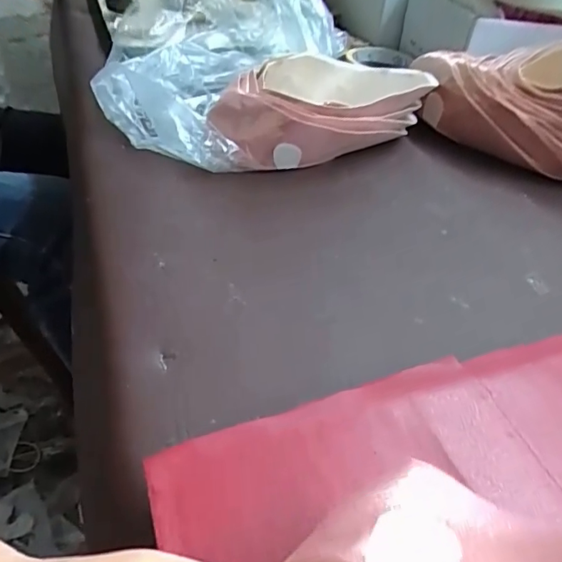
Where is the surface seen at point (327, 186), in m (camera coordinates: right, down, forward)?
(0.040, -0.081, 0.435)

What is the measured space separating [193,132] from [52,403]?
91.3cm

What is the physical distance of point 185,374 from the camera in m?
0.283

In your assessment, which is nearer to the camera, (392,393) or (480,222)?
(392,393)

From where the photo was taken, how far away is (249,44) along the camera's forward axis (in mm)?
575

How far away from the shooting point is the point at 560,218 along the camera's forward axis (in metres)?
0.428

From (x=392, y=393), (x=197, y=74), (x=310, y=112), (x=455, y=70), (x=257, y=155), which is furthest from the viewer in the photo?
(x=197, y=74)

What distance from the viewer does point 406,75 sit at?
49.2 centimetres

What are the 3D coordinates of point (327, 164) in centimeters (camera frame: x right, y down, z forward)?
(4.1, -10.5, 45.4)

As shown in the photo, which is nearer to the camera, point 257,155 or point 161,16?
point 257,155

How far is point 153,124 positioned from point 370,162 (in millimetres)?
195

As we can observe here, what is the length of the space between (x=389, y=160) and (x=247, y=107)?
0.487 feet

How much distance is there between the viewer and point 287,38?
0.578 m

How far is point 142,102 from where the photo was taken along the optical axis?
0.444 m

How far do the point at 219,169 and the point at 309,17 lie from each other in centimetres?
22.9

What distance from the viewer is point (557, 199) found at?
44.9 centimetres

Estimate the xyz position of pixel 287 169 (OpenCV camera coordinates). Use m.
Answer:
(0.006, -0.097, 0.439)

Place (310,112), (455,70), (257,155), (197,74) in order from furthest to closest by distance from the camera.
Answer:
(197,74), (455,70), (257,155), (310,112)

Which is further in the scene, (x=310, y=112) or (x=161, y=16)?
(x=161, y=16)

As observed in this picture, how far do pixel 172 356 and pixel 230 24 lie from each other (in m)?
0.434

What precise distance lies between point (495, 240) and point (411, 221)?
0.070 metres

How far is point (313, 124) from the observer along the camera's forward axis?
0.392 meters

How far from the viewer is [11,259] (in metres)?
0.526
